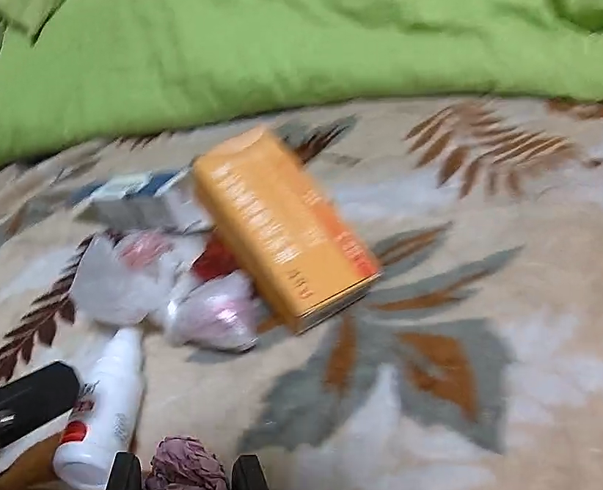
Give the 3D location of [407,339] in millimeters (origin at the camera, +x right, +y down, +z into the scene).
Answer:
(48, 40, 195)

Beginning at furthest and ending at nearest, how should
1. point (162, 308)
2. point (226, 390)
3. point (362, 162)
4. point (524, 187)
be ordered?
point (362, 162) → point (524, 187) → point (162, 308) → point (226, 390)

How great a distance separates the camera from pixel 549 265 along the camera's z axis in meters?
0.205

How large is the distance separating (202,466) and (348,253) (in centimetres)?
12.9

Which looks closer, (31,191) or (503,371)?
(503,371)

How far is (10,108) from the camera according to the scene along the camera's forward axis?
488 millimetres

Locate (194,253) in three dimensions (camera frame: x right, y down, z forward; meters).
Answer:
(-0.067, 0.005, 0.280)

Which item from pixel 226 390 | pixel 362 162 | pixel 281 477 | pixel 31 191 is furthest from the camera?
pixel 31 191

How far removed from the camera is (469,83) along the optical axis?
0.371 meters

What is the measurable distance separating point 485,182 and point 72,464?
0.275 metres

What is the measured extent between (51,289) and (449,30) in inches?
16.68

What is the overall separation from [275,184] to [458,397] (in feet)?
0.426

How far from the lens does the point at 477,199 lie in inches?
10.27

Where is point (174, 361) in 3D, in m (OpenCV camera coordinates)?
(-0.062, 0.058, 0.212)

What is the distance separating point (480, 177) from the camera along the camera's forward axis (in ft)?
0.910

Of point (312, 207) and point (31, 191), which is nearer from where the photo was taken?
point (312, 207)

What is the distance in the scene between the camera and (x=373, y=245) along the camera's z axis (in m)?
0.246

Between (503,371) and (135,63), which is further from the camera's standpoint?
(135,63)

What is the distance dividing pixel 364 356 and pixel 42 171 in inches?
17.45

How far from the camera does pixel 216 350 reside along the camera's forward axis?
21.2 centimetres

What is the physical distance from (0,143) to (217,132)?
1.029 ft

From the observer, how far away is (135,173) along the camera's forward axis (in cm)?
40.7

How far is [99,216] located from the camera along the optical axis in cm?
31.6
